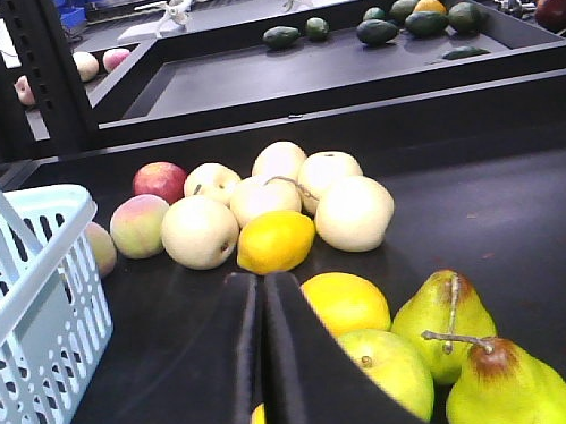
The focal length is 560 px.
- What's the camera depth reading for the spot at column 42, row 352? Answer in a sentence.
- Seen from the camera, the spot at column 42, row 352 lies at a depth of 41.9 centimetres.
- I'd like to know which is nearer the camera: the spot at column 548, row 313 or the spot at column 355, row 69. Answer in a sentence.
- Between the spot at column 548, row 313 and the spot at column 355, row 69, the one more in the foreground is the spot at column 548, row 313.
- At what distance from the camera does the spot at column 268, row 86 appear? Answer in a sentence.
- The spot at column 268, row 86 appears at a camera distance of 118.5 centimetres.
